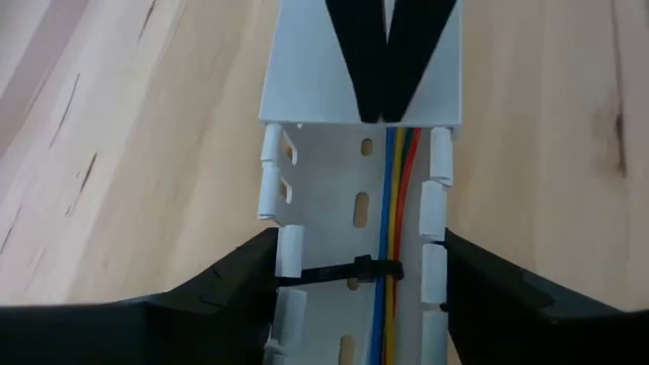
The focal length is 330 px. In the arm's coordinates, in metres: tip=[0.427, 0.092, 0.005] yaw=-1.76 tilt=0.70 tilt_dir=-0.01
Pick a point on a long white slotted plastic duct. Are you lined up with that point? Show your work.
Long white slotted plastic duct: at (354, 203)
Spot straight below the gripper: (359, 246)
Offset right in the picture ≈ -0.001 m
Offset up in the picture ≈ 0.016 m
Picture right, in the arm's axes = (cos(yaw), sin(yaw)) = (cos(-1.76), sin(-1.76)) = (-0.188, -0.982)
Picture up, in the arm's axes = (-sin(yaw), cos(yaw)) = (0.982, -0.188)
Move = offset right × picture right + offset up × picture up = -0.001 × (-0.188, -0.982) + 0.016 × (0.982, -0.188) = (0.016, -0.002) m
Goal = tip + move = (0.427, 0.092) + (0.016, -0.002) = (0.443, 0.090) m
Length of the move = √(0.016² + (-0.002)²) = 0.016 m
Lined up (within 0.02 m)? 0.016 < 0.02, so yes
